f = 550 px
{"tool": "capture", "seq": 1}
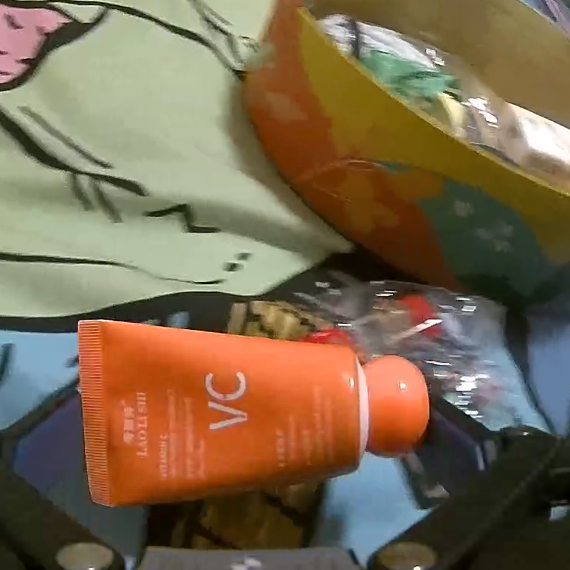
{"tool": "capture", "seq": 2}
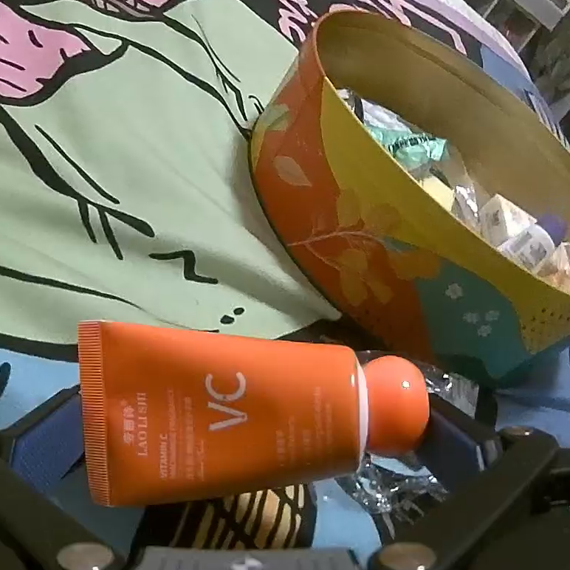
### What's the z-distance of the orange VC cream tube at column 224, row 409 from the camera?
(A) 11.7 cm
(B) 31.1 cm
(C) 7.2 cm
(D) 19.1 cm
(A)

